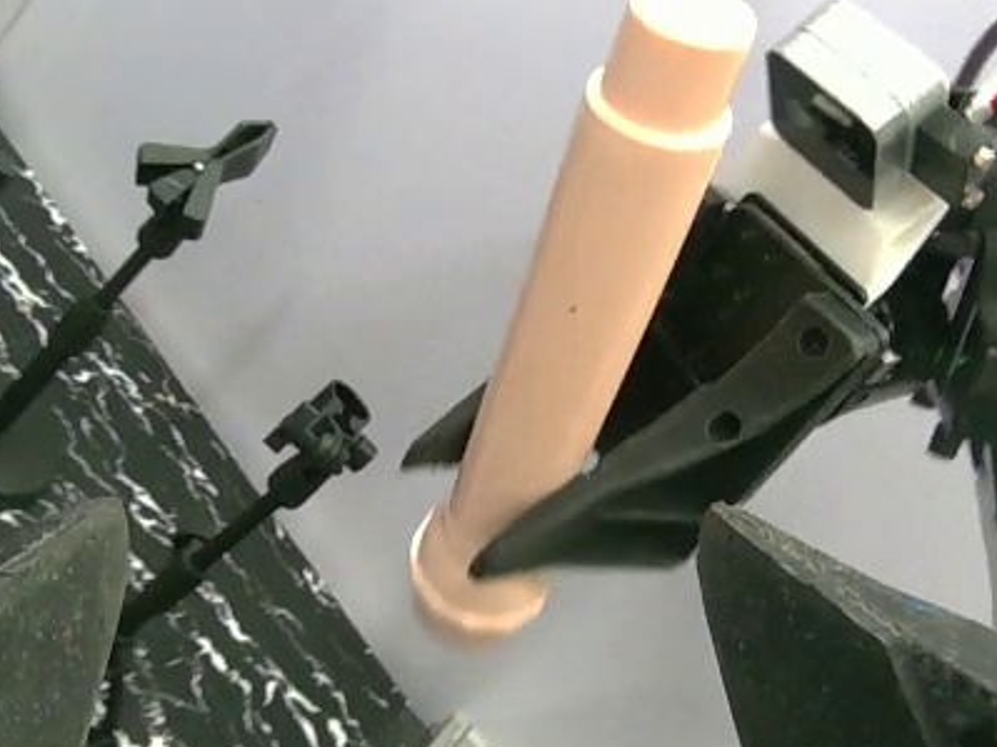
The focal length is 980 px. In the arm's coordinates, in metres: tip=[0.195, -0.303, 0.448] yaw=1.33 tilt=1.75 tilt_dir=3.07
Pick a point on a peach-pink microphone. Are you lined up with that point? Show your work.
Peach-pink microphone: at (590, 301)
Spot straight below the gripper: below the image
Error right in the image ≈ 0.034 m
Error up in the image ≈ 0.084 m
Image right, in the arm's axes = (cos(yaw), sin(yaw)) = (cos(1.33), sin(1.33)) = (0.238, 0.971)
Image up, in the arm's axes = (-sin(yaw), cos(yaw)) = (-0.971, 0.238)
Move = error right · image right + error up · image up = 0.034 · (0.238, 0.971) + 0.084 · (-0.971, 0.238) = (-0.073, 0.053) m
New position = tip + move = (0.195, -0.303) + (-0.073, 0.053) = (0.122, -0.250) m
Length of the move = √((-0.073)² + 0.053²) = 0.090 m
Lined up (within 0.02 m)? 0.090 ≥ 0.02, so no
